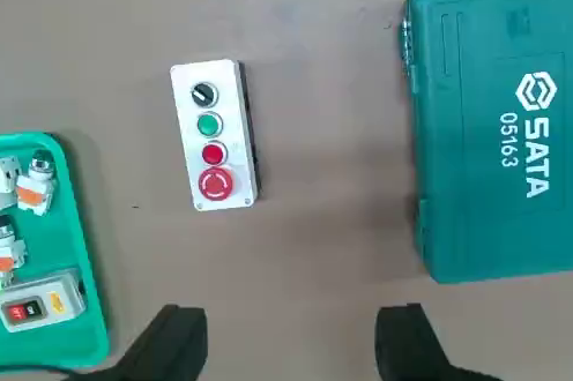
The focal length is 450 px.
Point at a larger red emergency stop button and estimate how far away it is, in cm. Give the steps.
Pixel: (215, 181)
Opposite edges: (199, 184), (232, 184)
Size in the image = 232 - 199 = 33 px
Physical size ≈ 3.7 cm
Depth = focal length · physical size / size in the image = 450 · 3.7 / 33 = 50.5 cm
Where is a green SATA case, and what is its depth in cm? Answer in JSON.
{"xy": [528, 185], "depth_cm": 51.4}
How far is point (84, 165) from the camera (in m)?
0.59
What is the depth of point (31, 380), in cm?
66.4
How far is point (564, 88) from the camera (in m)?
0.49
